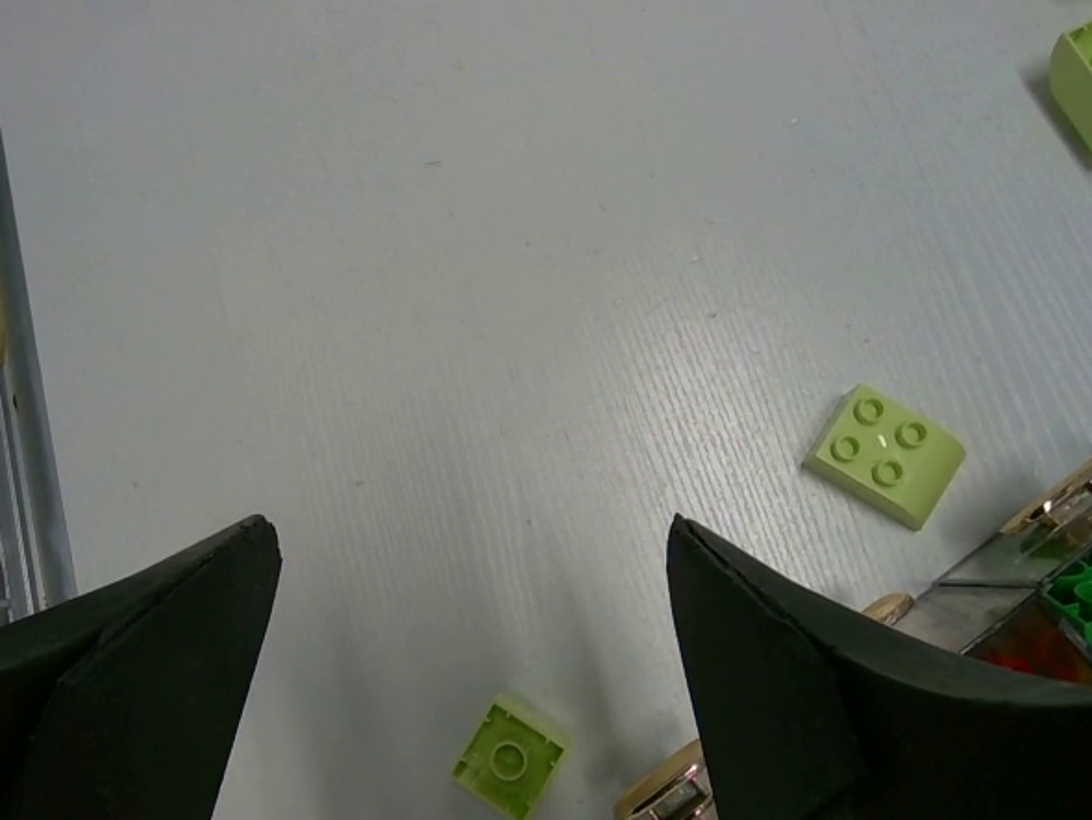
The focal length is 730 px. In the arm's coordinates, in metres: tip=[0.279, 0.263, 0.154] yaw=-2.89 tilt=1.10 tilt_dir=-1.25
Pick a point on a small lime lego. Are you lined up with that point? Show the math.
Small lime lego: at (511, 756)
Spot straight below the gripper: (531, 570)
Error right in the image ≈ -0.006 m
Error up in the image ≈ -0.067 m
Image right, in the arm's axes = (cos(yaw), sin(yaw)) = (cos(-2.89), sin(-2.89)) = (-0.969, -0.249)
Image up, in the arm's axes = (-sin(yaw), cos(yaw)) = (0.249, -0.969)
Move = error right · image right + error up · image up = -0.006 · (-0.969, -0.249) + (-0.067) · (0.249, -0.969) = (-0.011, 0.066) m
Target = tip + move = (0.279, 0.263) + (-0.011, 0.066) = (0.268, 0.329) m
Length of the move = √((-0.011)² + 0.066²) = 0.067 m
Lined up (within 0.02 m)? 0.067 ≥ 0.02, so no
